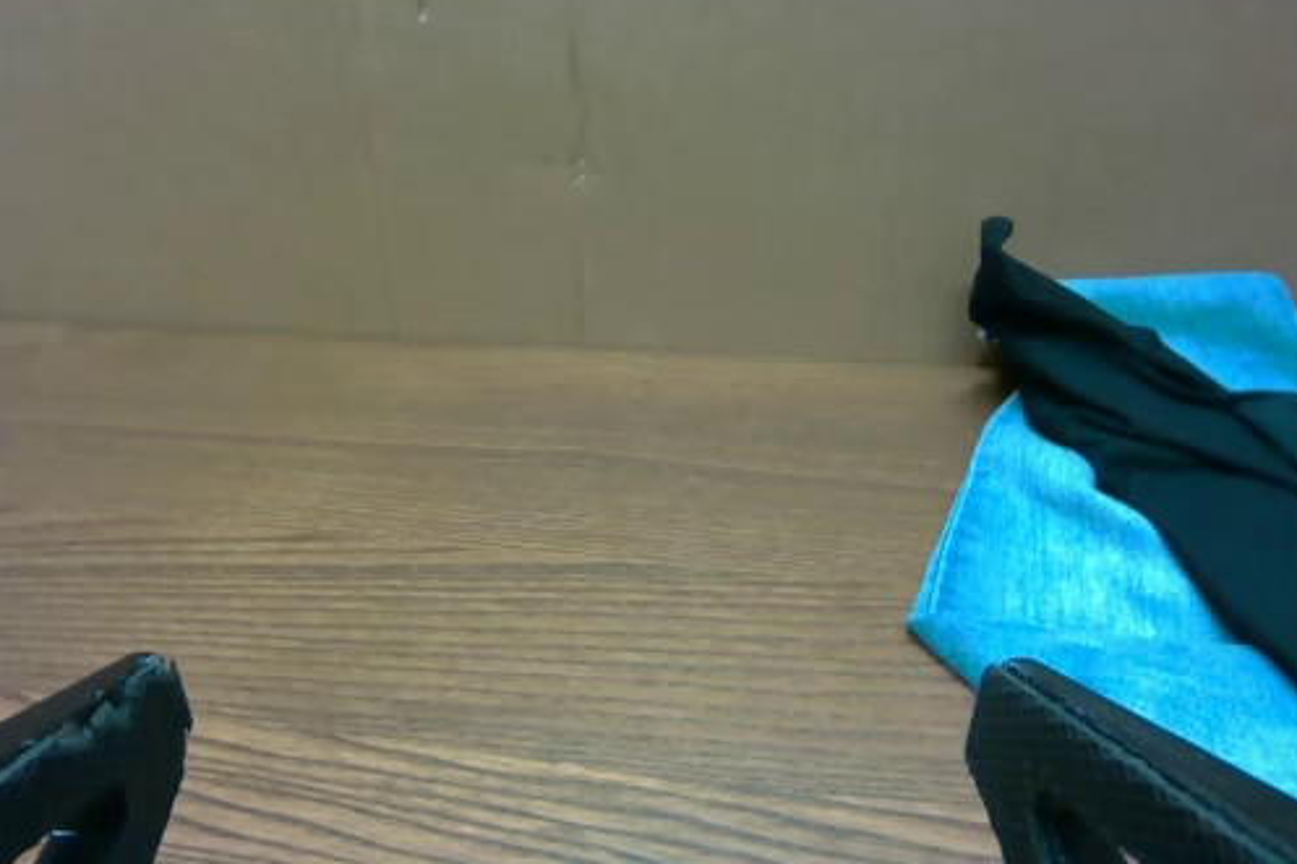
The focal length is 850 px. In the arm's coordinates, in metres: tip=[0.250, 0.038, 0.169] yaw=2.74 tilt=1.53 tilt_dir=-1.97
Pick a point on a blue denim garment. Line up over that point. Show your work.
Blue denim garment: pixel (1058, 588)
Where the gripper would land: below the image
Offset right in the image: about 0.209 m
Offset up in the image: about 0.228 m
Image right, in the arm's axes = (cos(yaw), sin(yaw)) = (cos(2.74), sin(2.74)) = (-0.920, 0.391)
Image up, in the arm's axes = (-sin(yaw), cos(yaw)) = (-0.391, -0.920)
Move = offset right * image right + offset up * image up = 0.209 * (-0.920, 0.391) + 0.228 * (-0.391, -0.920) = (-0.281, -0.128) m
Goal = tip + move = (0.250, 0.038) + (-0.281, -0.128) = (-0.031, -0.090) m
Length of the move = sqrt((-0.281)^2 + (-0.128)^2) = 0.309 m
Already lined up (within 0.02 m)? 0.309 >= 0.02, so no
